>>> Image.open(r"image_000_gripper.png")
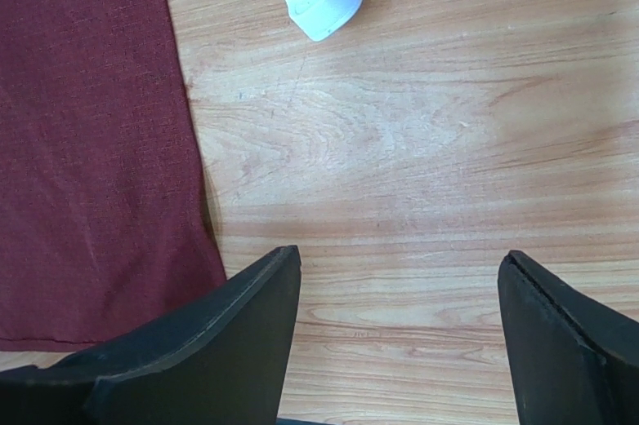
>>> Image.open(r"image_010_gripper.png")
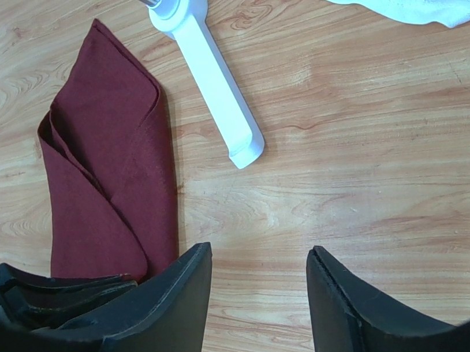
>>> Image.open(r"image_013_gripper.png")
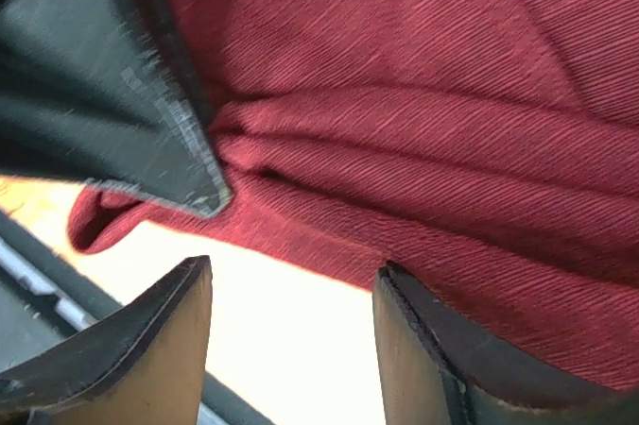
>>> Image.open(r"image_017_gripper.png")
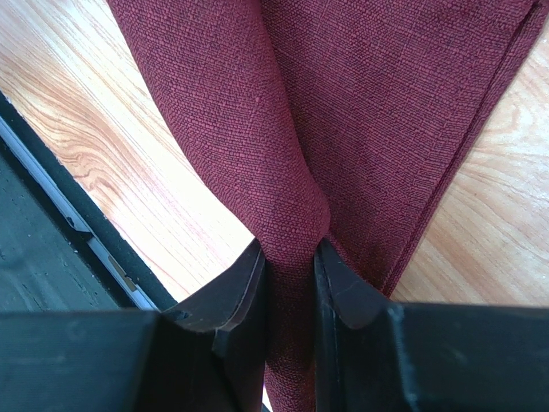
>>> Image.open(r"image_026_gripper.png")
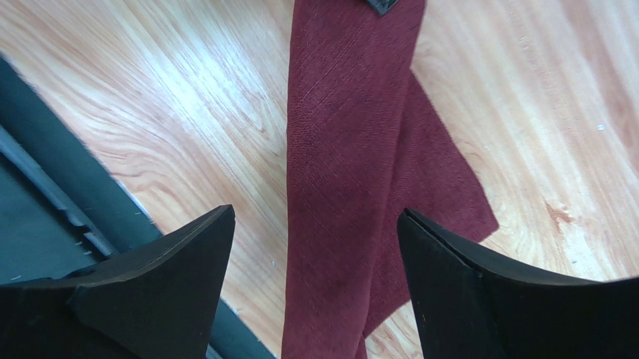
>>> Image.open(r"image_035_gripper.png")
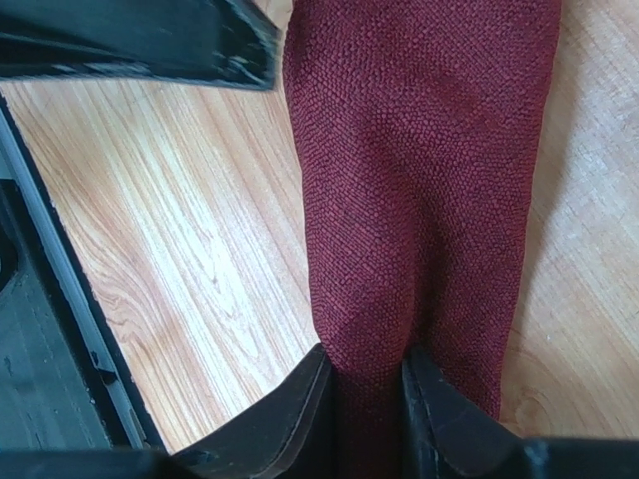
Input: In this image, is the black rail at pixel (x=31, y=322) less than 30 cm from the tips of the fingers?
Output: yes
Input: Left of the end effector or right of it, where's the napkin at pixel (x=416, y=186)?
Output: Confirmed: right.
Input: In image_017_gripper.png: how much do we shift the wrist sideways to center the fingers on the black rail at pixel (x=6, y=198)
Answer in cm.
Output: Estimate: 19.9 cm to the left.
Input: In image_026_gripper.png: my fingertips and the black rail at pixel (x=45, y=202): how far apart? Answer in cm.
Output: About 15.0 cm.
